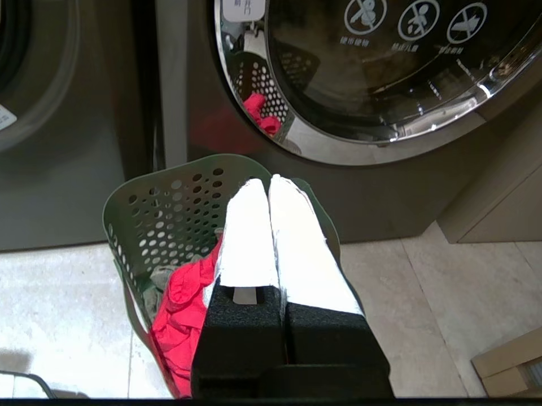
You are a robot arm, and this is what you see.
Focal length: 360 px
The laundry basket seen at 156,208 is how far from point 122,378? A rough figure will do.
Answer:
33 cm
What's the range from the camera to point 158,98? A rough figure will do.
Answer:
57 cm
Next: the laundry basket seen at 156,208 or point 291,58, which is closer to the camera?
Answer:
point 291,58
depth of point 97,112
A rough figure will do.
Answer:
55 cm
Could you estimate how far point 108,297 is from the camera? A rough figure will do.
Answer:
74 cm
